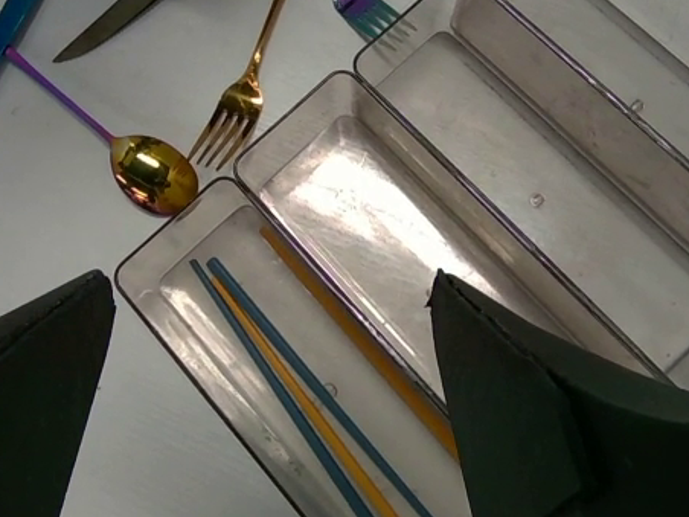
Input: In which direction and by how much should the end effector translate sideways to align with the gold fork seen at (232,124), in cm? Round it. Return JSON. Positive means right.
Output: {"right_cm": -3}
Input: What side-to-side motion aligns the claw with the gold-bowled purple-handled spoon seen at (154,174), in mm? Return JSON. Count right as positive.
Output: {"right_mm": -77}
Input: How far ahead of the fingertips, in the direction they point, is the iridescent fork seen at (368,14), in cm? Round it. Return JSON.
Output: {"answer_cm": 25}
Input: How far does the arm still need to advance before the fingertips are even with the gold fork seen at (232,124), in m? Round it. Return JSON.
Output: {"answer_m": 0.19}
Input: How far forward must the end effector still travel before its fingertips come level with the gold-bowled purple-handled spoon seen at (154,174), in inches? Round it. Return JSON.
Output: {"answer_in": 6}
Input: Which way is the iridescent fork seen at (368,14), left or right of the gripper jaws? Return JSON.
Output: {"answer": "right"}
